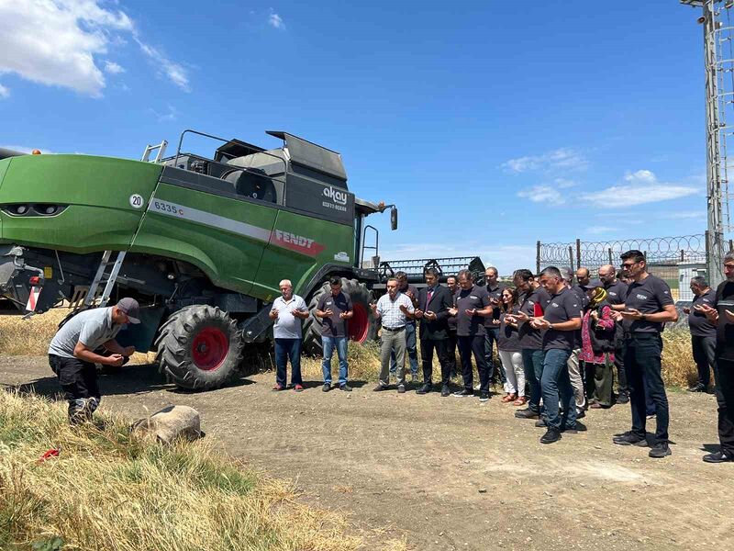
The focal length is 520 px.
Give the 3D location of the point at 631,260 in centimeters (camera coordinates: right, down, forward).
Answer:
(263, -15, 516)

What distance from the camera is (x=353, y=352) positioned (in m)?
9.74

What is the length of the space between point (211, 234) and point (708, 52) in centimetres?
1263

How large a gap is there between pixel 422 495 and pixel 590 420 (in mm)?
3317

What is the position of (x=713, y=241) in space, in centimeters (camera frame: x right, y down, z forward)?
(682, -68, 1023)

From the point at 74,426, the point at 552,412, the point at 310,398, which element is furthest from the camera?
the point at 310,398

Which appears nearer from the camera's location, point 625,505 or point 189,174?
point 625,505

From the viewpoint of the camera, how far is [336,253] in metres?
10.2

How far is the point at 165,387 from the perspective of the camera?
800cm

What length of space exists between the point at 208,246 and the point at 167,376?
1.98m

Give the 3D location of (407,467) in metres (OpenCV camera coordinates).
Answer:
(0.35, 1.67, 4.51)

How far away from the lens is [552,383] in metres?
5.50

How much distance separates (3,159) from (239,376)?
4.74m

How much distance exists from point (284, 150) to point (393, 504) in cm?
703

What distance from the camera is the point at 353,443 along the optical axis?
17.3 ft

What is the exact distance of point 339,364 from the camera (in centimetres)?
869

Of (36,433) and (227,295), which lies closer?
(36,433)

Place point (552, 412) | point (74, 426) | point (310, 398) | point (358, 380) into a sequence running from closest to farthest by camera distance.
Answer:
point (74, 426) → point (552, 412) → point (310, 398) → point (358, 380)

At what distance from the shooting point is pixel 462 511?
365 cm

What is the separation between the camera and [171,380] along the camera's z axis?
7461 mm

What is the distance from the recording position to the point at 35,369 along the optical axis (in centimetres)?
952

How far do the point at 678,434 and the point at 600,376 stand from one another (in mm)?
1466

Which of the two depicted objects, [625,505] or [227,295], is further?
[227,295]
